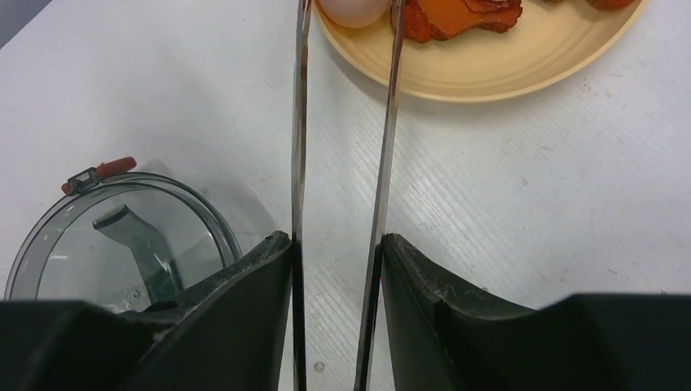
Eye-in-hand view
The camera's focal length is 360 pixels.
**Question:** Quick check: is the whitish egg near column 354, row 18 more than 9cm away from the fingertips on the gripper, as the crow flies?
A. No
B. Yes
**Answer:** B

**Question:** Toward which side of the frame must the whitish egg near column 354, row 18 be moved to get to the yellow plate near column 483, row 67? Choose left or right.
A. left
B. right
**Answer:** B

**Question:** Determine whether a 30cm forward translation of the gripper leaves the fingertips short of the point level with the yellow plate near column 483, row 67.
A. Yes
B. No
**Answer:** B

